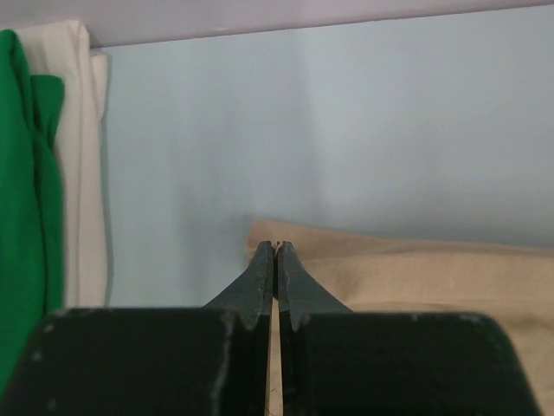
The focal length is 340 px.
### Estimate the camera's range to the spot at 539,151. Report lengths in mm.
about 193 mm

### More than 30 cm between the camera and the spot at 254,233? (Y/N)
N

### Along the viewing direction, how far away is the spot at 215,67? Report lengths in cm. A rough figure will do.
about 21 cm

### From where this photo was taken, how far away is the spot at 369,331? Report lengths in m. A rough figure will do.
about 0.03 m

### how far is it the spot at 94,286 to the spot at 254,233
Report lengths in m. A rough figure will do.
about 0.09 m

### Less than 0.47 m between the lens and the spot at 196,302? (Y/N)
Y

